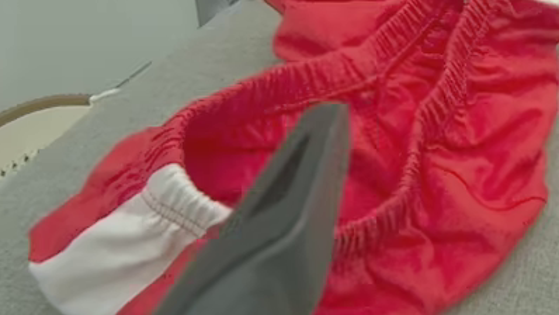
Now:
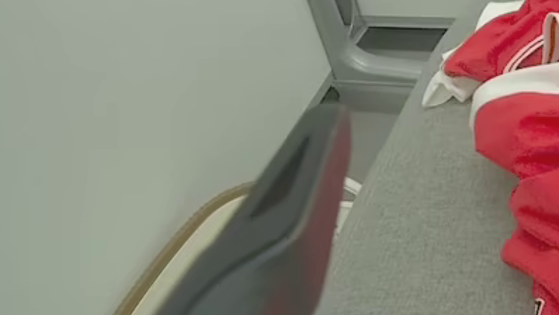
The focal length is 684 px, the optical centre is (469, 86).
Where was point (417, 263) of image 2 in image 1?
[176, 100]
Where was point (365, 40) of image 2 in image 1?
hidden
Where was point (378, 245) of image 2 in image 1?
[145, 87]
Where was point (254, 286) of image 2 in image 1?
on the gripper
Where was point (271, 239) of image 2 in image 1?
on the gripper
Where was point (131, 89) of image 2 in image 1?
out of view
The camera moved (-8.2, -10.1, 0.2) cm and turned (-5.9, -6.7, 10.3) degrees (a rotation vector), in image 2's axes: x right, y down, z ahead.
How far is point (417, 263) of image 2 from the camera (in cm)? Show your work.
Same point in image 1: (176, 100)
Lens distortion: small
With the camera's turn undone = (176, 100) rotated by (5.9, 6.7, -10.3) degrees = (267, 74)
Disparity in y = 74 − 263 = -189 px
Pixels from centre = 74 − 86 = -12 px
Depth = (focal length × move down − pixels from centre × move ahead) ÷ disparity = (684 × (-10.1) − (-12) × 0.2) ÷ (-189) = (-6908.4 − (-2.4)) ÷ (-189) = -6906 ÷ (-189) = 36.5 cm
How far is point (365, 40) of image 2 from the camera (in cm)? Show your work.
Same point in image 1: hidden, so can't triangulate
Depth by eye ≈ 112.7 cm
